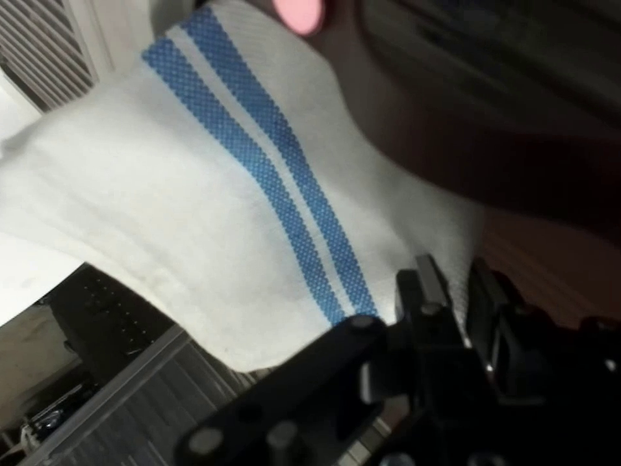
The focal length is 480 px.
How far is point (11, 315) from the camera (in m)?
0.591
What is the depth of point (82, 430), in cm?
24.1
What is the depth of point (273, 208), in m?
0.179
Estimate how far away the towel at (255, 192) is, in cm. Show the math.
True span ~ 11.5 cm
Edges: (178, 324), (330, 66)
Span in the image = sqrt((330 - 178)**2 + (324 - 66)**2) = 299 px
Distance = focal length * true span / span in the image = 480 * 11.5 / 299 = 18.5 cm
